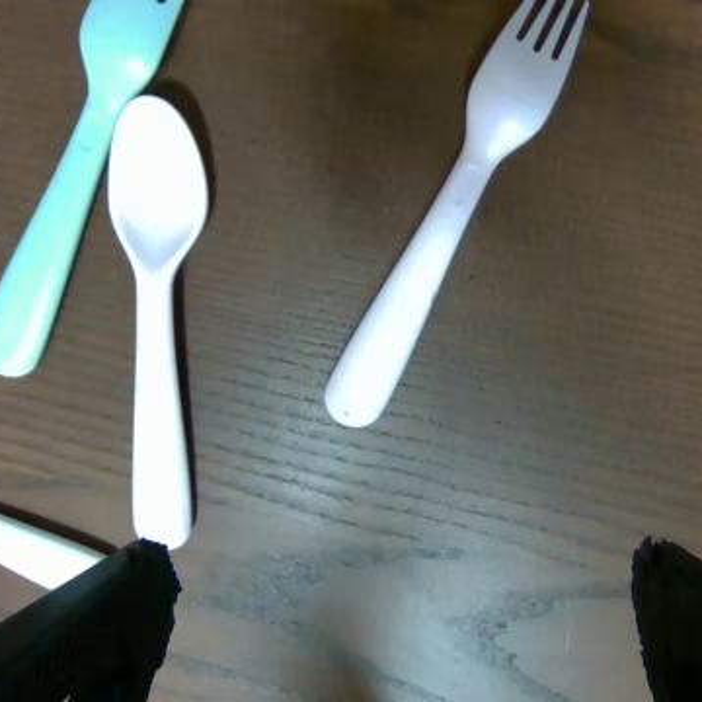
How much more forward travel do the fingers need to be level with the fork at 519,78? 13.9 centimetres
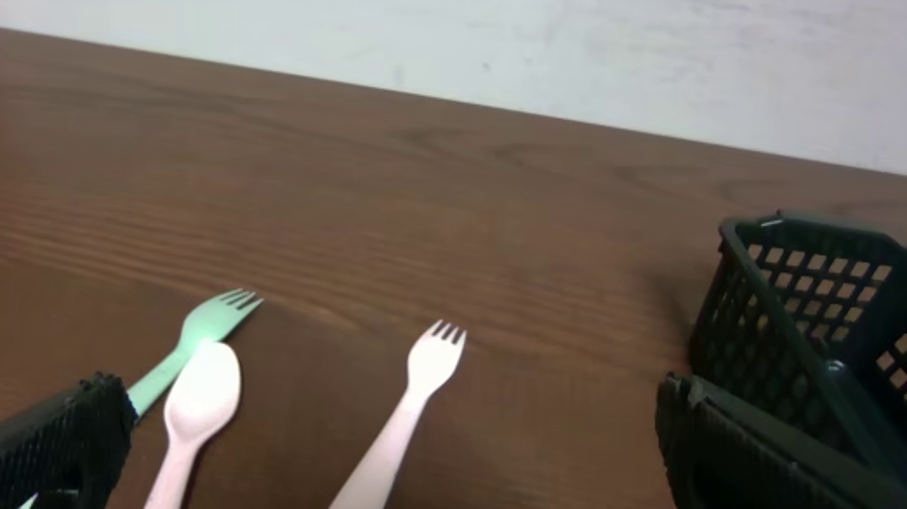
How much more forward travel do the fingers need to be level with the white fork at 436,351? 17.1 centimetres
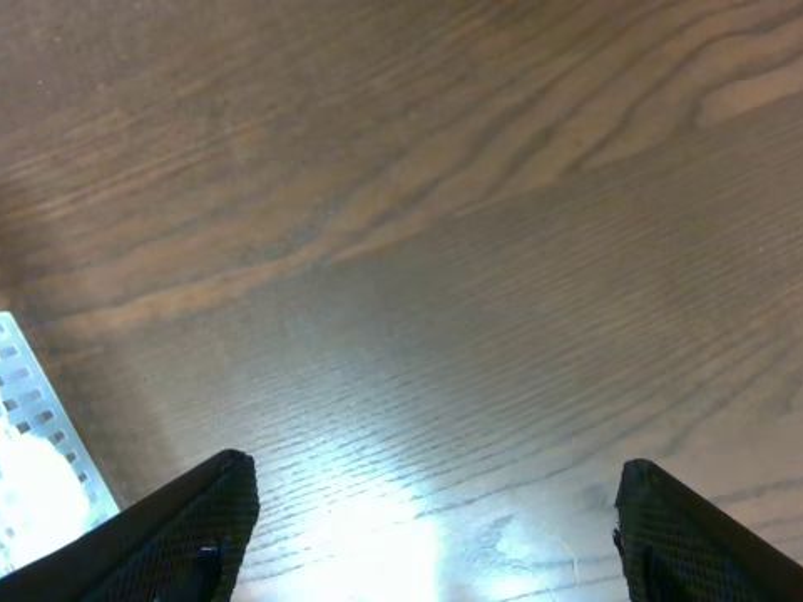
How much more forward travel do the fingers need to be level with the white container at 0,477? 12.5 centimetres
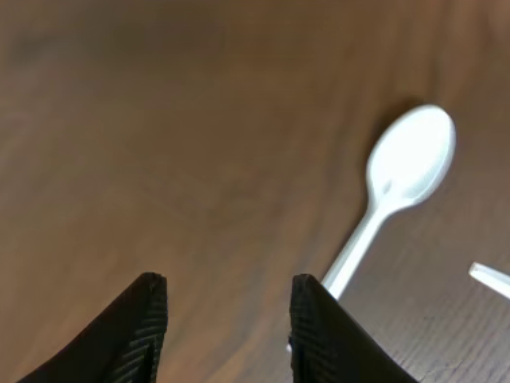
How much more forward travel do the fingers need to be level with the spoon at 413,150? 15.8 centimetres
